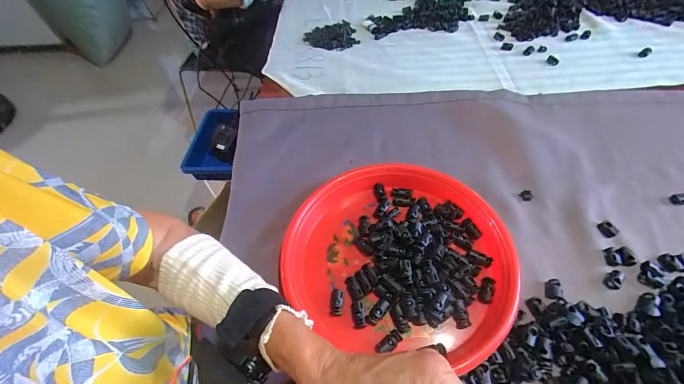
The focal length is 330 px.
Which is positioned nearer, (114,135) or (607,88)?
(607,88)

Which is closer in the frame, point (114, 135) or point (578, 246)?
point (578, 246)

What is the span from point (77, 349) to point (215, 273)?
0.10 meters

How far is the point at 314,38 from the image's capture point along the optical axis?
2.308 ft

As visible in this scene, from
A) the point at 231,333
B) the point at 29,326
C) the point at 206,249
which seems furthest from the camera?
the point at 206,249

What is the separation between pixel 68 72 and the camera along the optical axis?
1.59 metres

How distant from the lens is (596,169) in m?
0.45

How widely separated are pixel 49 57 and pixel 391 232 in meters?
1.99

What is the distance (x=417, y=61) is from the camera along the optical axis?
2.070 ft

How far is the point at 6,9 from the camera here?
1.40 m

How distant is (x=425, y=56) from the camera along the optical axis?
2.096 feet

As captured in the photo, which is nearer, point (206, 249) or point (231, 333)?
point (231, 333)

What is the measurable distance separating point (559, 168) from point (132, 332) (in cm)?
52.3

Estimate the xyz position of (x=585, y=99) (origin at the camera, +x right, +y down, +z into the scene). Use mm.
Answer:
(402, -153, 537)

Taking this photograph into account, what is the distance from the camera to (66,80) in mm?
1580

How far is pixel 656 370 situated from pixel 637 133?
34.1 centimetres

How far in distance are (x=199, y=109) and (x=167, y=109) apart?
530mm

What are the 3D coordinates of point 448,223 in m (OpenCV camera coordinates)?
(0.133, 0.039, 0.407)

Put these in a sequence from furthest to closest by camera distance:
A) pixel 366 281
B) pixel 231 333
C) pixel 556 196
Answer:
pixel 556 196 → pixel 366 281 → pixel 231 333

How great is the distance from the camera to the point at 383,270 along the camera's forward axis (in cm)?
37.2

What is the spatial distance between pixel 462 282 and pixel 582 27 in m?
0.63

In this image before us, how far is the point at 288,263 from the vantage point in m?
0.38

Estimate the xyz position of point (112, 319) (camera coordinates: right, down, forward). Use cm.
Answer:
(-17.4, 9.7, 24.7)
